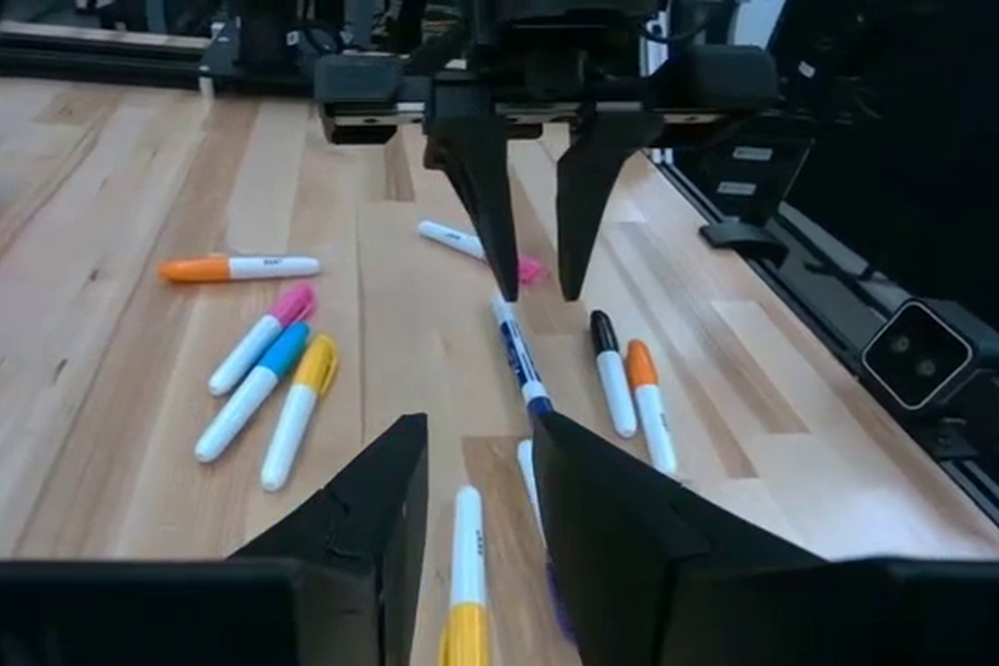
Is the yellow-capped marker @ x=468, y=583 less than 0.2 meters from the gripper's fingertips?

Yes

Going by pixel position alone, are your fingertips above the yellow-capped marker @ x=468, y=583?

Yes

